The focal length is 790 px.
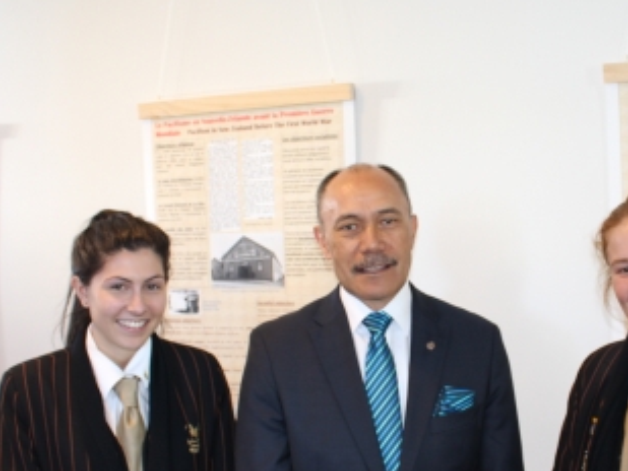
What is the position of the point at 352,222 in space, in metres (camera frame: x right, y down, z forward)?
(0.08, -0.03, 1.65)

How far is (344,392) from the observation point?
5.14 ft

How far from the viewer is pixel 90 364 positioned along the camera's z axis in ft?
5.86

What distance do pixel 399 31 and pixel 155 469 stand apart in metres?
1.34

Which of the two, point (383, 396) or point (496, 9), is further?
point (496, 9)

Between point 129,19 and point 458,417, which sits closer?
point 458,417

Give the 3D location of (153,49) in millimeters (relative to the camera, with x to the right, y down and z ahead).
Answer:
(-493, -579, 2637)

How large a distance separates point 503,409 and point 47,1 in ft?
6.85

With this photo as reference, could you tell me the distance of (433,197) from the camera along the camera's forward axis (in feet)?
7.25

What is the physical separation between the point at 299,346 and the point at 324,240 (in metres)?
0.24

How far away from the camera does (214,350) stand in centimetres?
249

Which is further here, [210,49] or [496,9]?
[210,49]

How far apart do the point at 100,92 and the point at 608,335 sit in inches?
70.0

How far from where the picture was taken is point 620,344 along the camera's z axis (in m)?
1.52

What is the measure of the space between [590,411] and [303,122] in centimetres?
123

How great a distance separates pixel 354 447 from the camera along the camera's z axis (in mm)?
1531

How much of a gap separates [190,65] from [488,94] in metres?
0.96

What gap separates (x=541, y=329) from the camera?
2096mm

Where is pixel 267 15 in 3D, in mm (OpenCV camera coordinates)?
(-130, -651, 2451)

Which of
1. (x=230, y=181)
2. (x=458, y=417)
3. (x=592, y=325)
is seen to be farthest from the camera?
(x=230, y=181)

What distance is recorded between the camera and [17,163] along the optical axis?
287cm

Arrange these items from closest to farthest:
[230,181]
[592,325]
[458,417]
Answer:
[458,417] → [592,325] → [230,181]

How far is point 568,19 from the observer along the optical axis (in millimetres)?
2057
